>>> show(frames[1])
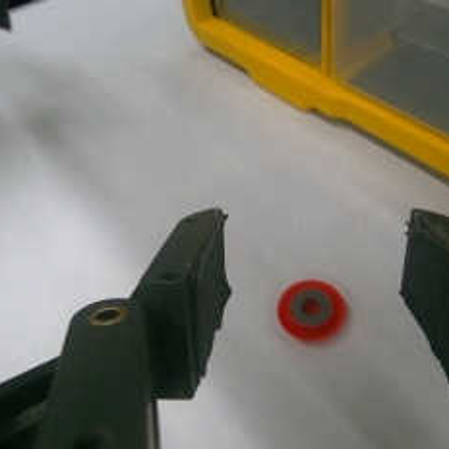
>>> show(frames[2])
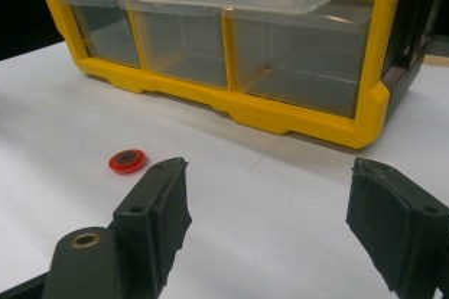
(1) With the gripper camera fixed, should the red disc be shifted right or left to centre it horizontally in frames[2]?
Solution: right
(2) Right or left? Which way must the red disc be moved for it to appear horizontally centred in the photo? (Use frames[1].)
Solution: left
